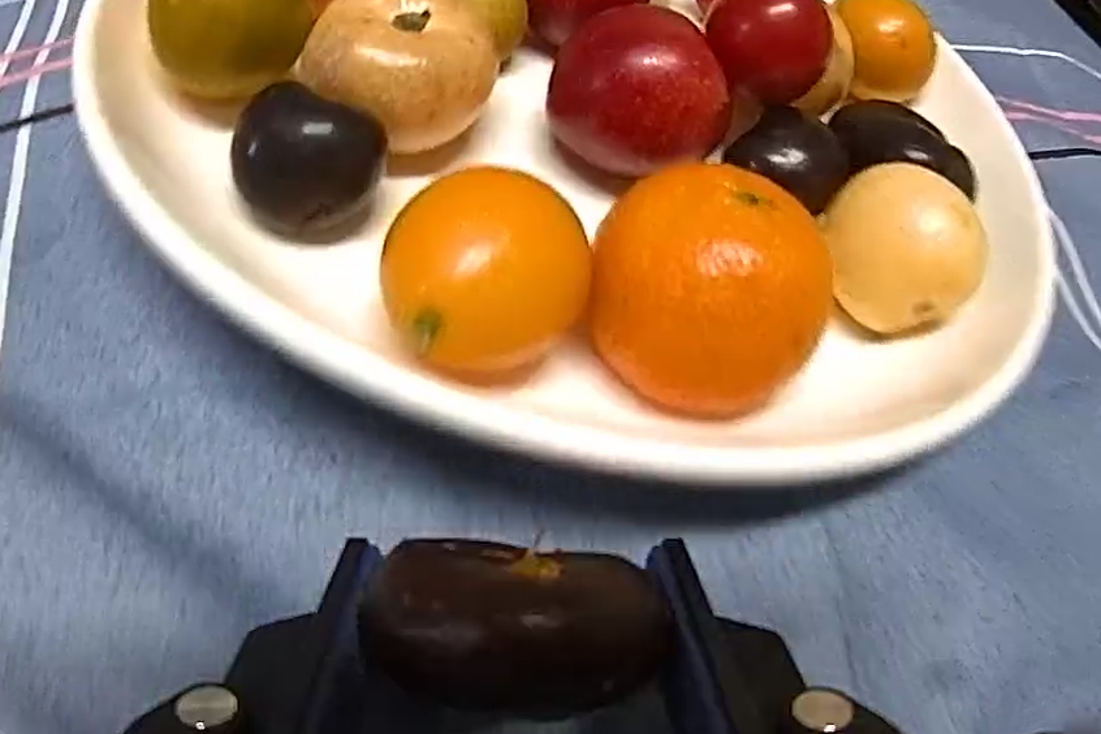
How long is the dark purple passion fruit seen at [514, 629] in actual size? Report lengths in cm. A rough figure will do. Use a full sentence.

At full length, the dark purple passion fruit seen at [514, 629] measures close to 4 centimetres.

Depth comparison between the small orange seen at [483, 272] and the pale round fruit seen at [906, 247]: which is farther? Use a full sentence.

Between the small orange seen at [483, 272] and the pale round fruit seen at [906, 247], the more distant from the lens is the pale round fruit.

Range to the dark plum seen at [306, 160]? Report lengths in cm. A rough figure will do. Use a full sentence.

Measured from the camera, the dark plum seen at [306, 160] is 14 centimetres away.

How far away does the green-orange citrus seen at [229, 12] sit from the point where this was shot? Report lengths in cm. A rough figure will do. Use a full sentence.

The green-orange citrus seen at [229, 12] lies at roughly 15 centimetres from the camera.

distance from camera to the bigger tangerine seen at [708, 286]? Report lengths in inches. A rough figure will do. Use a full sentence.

The depth of the bigger tangerine seen at [708, 286] is 5 inches.

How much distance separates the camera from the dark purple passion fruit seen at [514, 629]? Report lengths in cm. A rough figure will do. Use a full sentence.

The dark purple passion fruit seen at [514, 629] appears at a camera distance of 9 centimetres.

